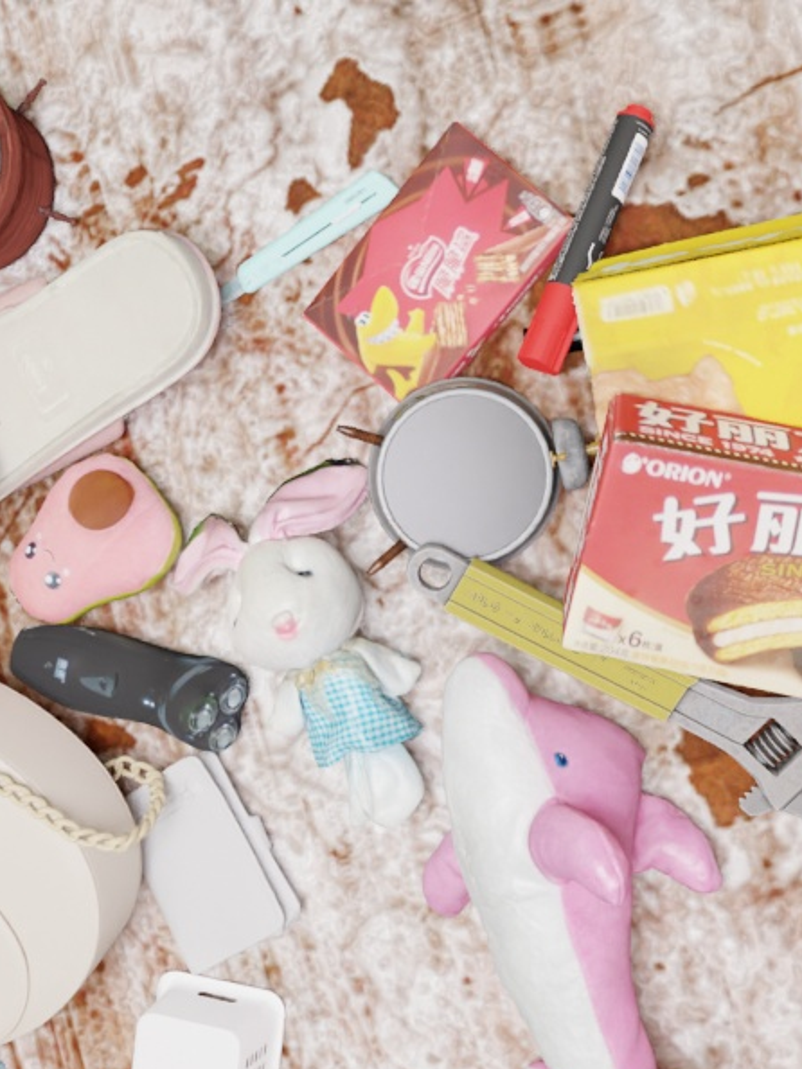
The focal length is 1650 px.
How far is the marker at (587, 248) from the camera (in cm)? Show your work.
Edge pixels: (642, 105), (536, 369)
Actual span across the line of sight: about 14.7 cm
Span in the image = sqrt((642 - 536)^2 + (369 - 105)^2) = 284 px
Distance from the camera = focal length * actual span / span in the image = 1650 * 14.7 / 284 = 85.4 cm
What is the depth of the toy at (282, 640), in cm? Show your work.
Edge pixels: (294, 476), (390, 827)
Actual span across the line of sight: about 19.5 cm
Span in the image = sqrt((390 - 294)^2 + (827 - 476)^2) = 364 px
Distance from the camera = focal length * actual span / span in the image = 1650 * 19.5 / 364 = 88.4 cm
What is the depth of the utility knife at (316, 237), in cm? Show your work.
Edge pixels: (224, 300), (389, 178)
Actual span across the line of sight: about 11.5 cm
Span in the image = sqrt((389 - 224)^2 + (300 - 178)^2) = 205 px
Distance from the camera = focal length * actual span / span in the image = 1650 * 11.5 / 205 = 92.6 cm
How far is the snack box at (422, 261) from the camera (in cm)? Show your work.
Edge pixels: (520, 173), (360, 366)
Actual span across the line of sight: about 13.6 cm
Span in the image = sqrt((520 - 360)^2 + (366 - 173)^2) = 251 px
Distance from the camera = focal length * actual span / span in the image = 1650 * 13.6 / 251 = 89.4 cm
